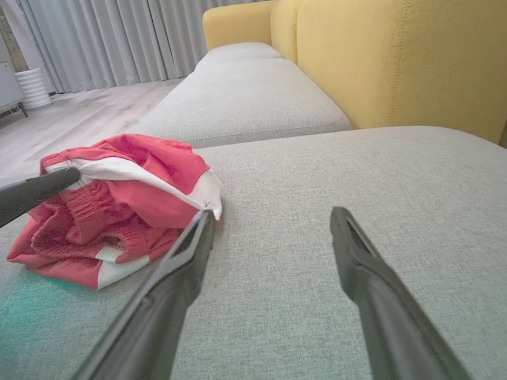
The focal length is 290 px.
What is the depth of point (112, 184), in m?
0.207
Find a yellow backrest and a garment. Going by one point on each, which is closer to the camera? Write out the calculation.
Yellow backrest: pixel (415, 29), depth ≈ 52.2 cm
Garment: pixel (102, 228), depth ≈ 22.1 cm
Comparison: 22.1 < 52.2
Closer to the camera: garment
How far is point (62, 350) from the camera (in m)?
0.185
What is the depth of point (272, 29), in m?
2.384
